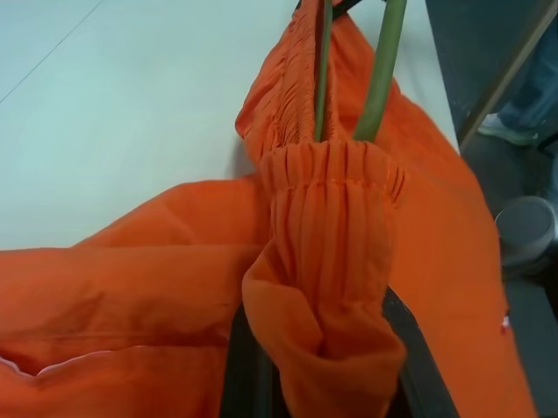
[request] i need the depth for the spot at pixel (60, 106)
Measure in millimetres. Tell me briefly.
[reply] About 293 mm.
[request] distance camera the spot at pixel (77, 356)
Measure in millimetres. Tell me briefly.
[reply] 110 mm from the camera.
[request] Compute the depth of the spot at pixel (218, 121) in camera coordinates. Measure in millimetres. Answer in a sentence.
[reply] I'd say 294 mm.
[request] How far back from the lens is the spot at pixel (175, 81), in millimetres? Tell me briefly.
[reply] 321 mm or so.
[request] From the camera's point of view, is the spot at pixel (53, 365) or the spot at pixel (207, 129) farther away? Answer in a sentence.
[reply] That would be the spot at pixel (207, 129).
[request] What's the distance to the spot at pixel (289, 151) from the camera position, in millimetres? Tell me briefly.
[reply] 67 mm, roughly.
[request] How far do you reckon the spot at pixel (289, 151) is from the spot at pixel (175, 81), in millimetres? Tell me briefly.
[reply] Roughly 292 mm.
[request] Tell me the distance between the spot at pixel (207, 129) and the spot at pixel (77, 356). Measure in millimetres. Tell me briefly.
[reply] 212 mm
